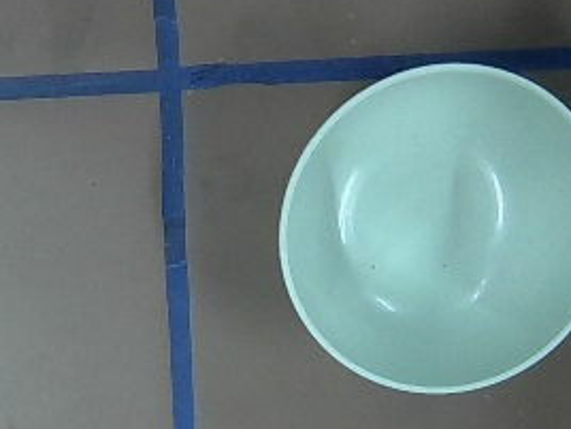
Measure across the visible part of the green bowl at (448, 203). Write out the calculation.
Physical size ~ 13.5 cm
Edges: (445, 65), (445, 391)
Apparent size = 391 - 65 = 326 px
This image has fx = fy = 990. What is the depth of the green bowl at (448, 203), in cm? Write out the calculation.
Distance from the camera = focal length * physical size / apparent size = 990 * 13.5 / 326 = 41.0 cm
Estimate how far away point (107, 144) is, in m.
0.448
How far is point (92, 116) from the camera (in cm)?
44.6
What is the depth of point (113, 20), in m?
0.437
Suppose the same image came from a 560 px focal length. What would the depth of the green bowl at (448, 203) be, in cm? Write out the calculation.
Distance from the camera = focal length * physical size / apparent size = 560 * 13.5 / 326 = 23.2 cm
